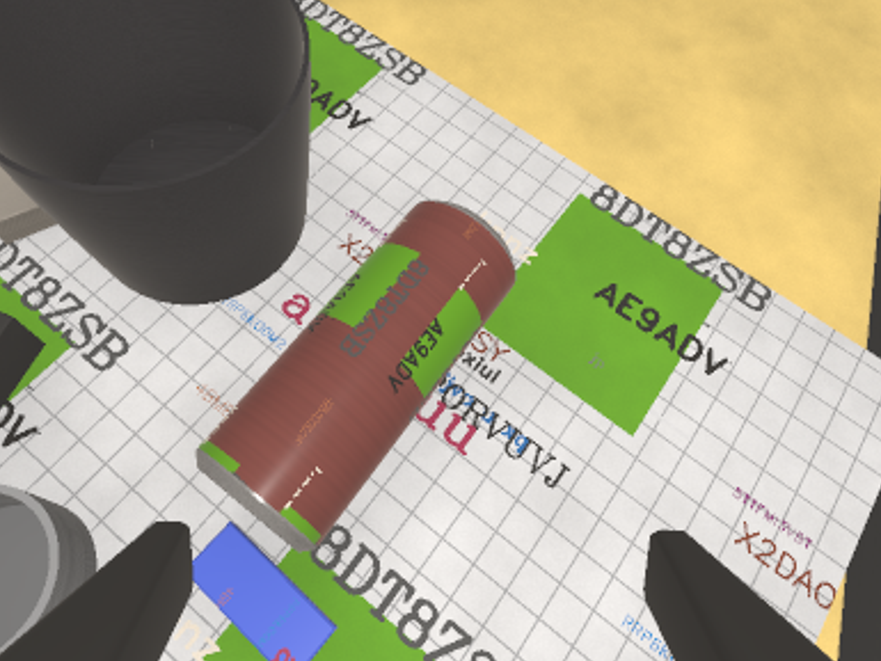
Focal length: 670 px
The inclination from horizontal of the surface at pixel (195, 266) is 85 deg.
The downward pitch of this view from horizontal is 67 deg.
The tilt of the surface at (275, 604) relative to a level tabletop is 0 deg.
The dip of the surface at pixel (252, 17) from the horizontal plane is 86 deg.
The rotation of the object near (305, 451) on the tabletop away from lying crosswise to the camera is 55 deg.
